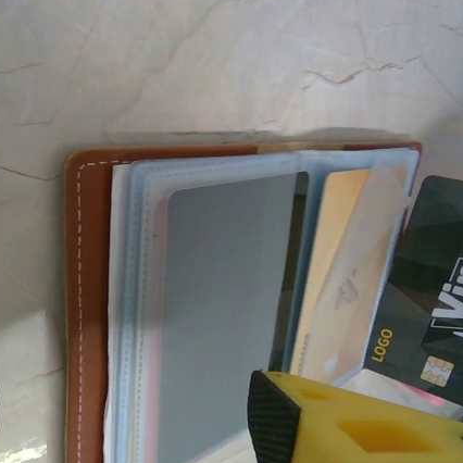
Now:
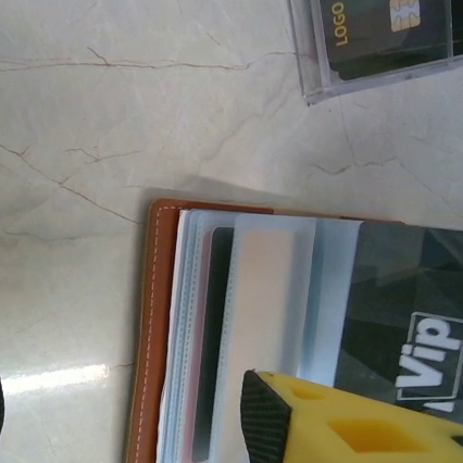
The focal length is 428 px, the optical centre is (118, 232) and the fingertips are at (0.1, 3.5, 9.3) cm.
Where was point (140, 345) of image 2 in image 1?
[68, 352]
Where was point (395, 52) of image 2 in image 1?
out of view
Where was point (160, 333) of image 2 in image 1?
[95, 336]
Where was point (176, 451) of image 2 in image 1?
out of view
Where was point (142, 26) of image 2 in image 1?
out of view
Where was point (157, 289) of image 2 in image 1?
[86, 283]
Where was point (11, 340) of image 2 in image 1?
out of view
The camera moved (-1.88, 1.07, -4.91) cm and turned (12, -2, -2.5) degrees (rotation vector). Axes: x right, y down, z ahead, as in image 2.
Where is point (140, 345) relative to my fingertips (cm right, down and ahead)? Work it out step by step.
Same point in image 1: (68, 352)
Lens distortion: small
With the camera's turn undone = (68, 352) rotated by (-12, 2, 2.5) degrees = (72, 453)
Shift in y = 453 - 345 = 108 px
Pixels from centre = 453 - 232 = 221 px
Depth = (focal length * move down - pixels from centre * move ahead) / shift = (428 * 1.07 - 221 * (-4.91)) / 108 = (457.96 - (-1085.11)) / 108 = 1543.07 / 108 = 14.3 cm
Right of the camera = (x - centre x) * depth / focal length = (140 - 118) * 14.3 / 428 = 0.7 cm
Down from the camera = (y - centre y) * depth / focal length = (345 - 232) * 14.3 / 428 = 3.8 cm
Offset = (right, down, depth) - fingertips = (0.7, 3.8, 14.3) - (0.1, 3.5, 9.3) = (0.6, 0.3, 5.0) cm
Is that point where the fingertips would close? no
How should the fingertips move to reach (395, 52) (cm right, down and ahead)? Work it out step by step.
Same point in image 1: out of view, so can't triangulate
Depth ~ 15.5 cm
Right of the camera = (x - centre x) * depth / focal length = (395 - 118) * 15.5 / 428 = 10.0 cm
Down from the camera = (y - centre y) * depth / focal length = (52 - 232) * 15.5 / 428 = -6.5 cm
Offset = (right, down, depth) - fingertips = (10.0, -6.5, 15.5) - (0.1, 3.5, 9.3) = (9.9, -10.0, 6.2) cm
Is that point where the fingertips would close? no
